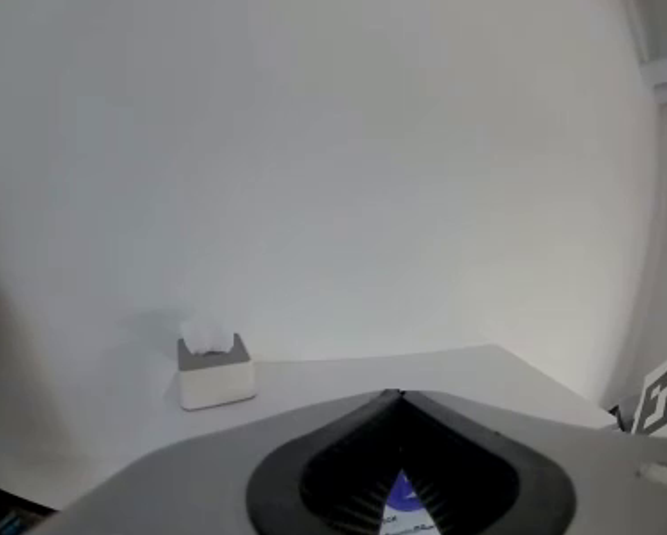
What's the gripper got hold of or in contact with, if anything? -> Unclear; something white and purple shows between the fingers
Is distance camera to the spot at (532,391) smaller than 30cm? -> no
the spot at (516,109) further than 30cm from cam -> yes
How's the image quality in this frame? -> It's a bit soft and low in detail, with dim, uneven light on the wall.
What is the depth value of the grey tissue box at (216,368)? -> 39.8cm
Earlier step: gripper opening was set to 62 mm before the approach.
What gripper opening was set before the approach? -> The gripper opening was set to 62 mm.
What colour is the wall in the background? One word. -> White
